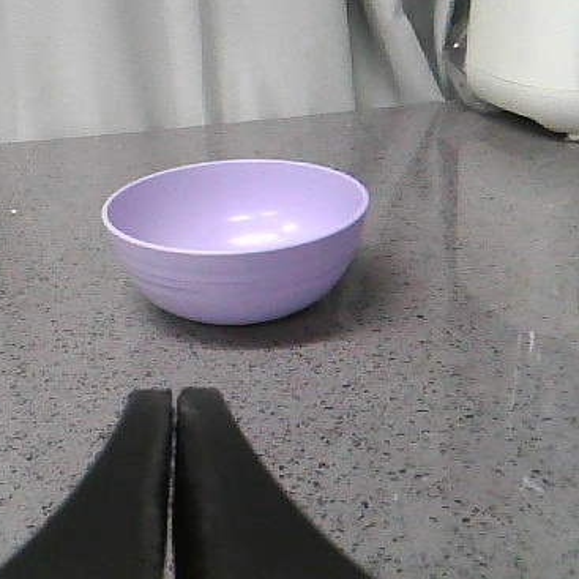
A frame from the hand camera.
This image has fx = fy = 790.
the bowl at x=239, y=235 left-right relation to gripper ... Right.
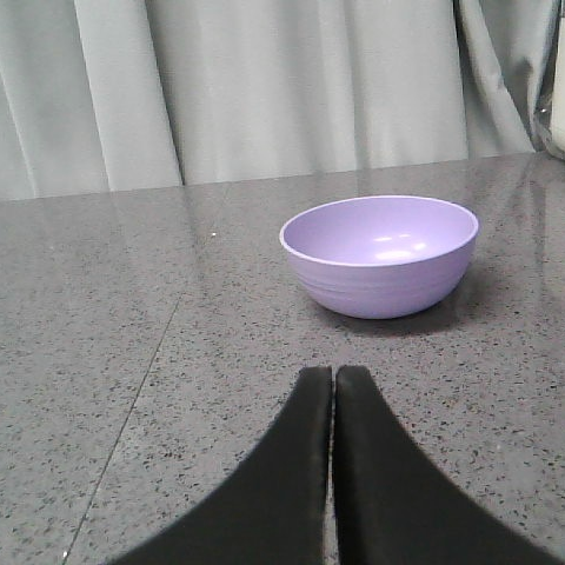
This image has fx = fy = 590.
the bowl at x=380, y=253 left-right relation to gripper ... Right.
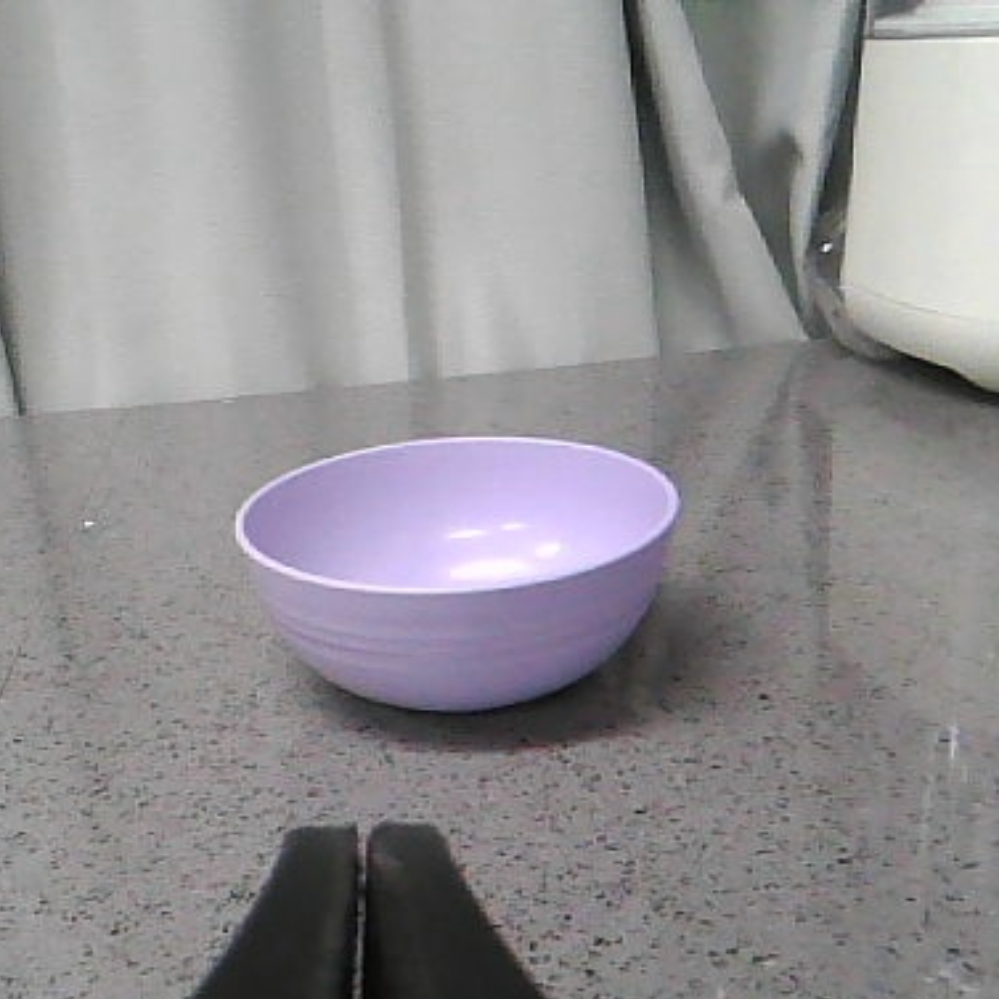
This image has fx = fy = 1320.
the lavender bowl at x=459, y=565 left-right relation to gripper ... Right.
